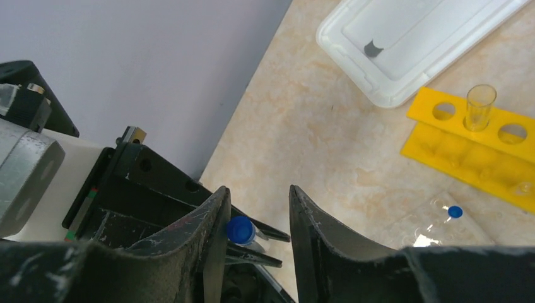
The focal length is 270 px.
[INFO] the white lid at (x=424, y=31) ahead of fingertips along the gripper's axis: 324 mm.
[INFO] the blue cap at (x=240, y=227) L-R distance from jaws: Left: 10 mm.
[INFO] left/right shift for the white lid at (x=424, y=31): Right: 242 mm.
[INFO] measured fingertip distance to the yellow tube rack at (x=485, y=157): 330 mm.
